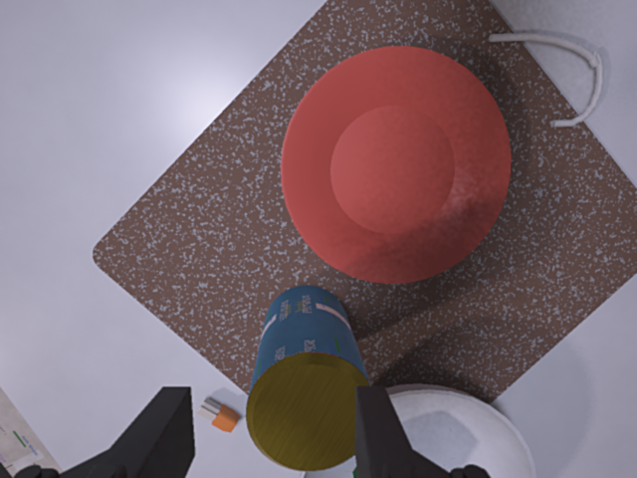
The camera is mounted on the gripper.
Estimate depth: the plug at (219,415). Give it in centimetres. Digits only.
29.6
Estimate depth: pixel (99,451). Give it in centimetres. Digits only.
31.1
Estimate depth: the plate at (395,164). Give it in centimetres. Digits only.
28.0
